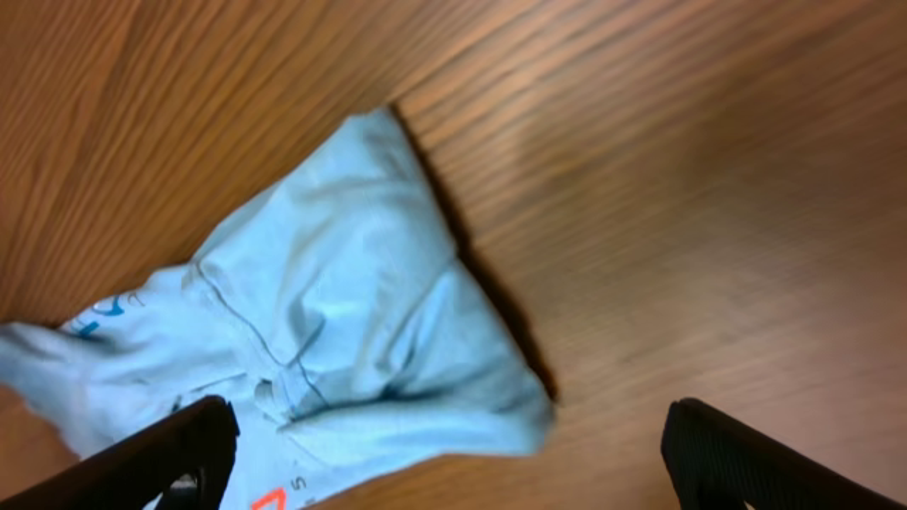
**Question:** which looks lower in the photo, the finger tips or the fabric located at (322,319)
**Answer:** The finger tips.

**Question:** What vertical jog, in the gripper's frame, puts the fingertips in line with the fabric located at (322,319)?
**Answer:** Down 7.2 cm.

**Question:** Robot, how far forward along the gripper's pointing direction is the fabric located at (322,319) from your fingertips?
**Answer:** Approximately 15.0 cm.

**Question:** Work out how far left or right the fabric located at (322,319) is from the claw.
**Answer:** Left 7.3 cm.

